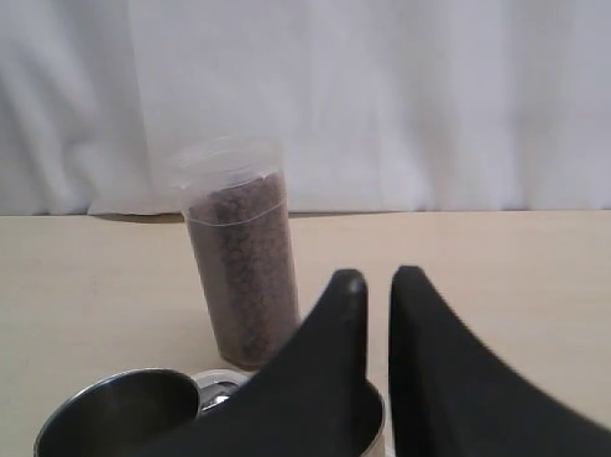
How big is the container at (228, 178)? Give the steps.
True size ≈ 18.6 cm
Opposite edges: (224, 137), (249, 368)
Size in pixels = √((249 − 224)² + (368 − 137)²) = 232 px
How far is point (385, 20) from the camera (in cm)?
66.1
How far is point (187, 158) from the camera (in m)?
0.47
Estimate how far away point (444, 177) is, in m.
0.72
